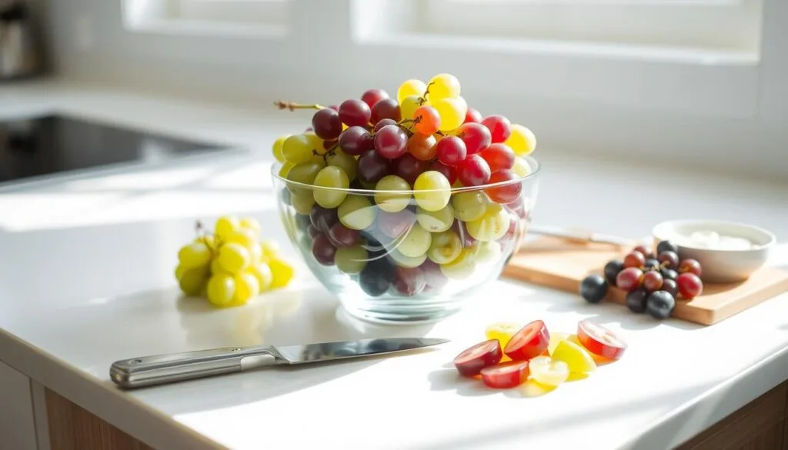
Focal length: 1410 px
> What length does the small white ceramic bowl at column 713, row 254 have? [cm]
around 9.2 centimeters
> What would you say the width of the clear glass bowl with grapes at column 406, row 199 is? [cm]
around 18.2 centimeters
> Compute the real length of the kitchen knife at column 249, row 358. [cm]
around 23.0 centimeters
